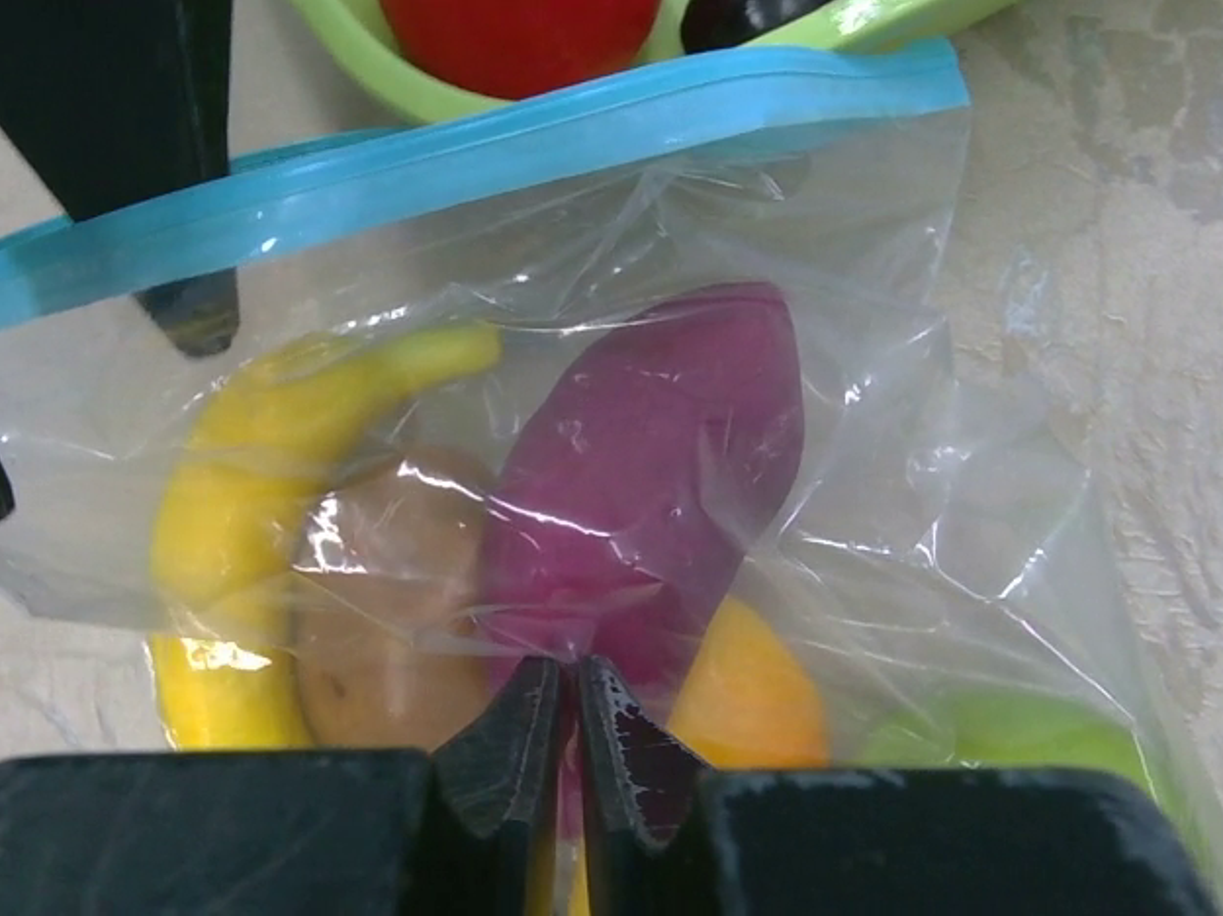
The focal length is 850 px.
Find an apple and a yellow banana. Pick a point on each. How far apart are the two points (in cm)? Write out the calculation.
Apple: at (513, 36), depth ≈ 19.5 cm
Yellow banana: at (282, 425), depth ≈ 21.5 cm
Difference across the image ≈ 10.8 cm
Depth difference = 21.5 − 19.5 = 2.0 cm
Straight-line distance = √(difference across the image² + depth difference²) = √(10.8² + 2.0²) = 11.0 cm
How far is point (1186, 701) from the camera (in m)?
0.215
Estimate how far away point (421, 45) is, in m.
0.204
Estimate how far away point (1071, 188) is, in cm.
23.0
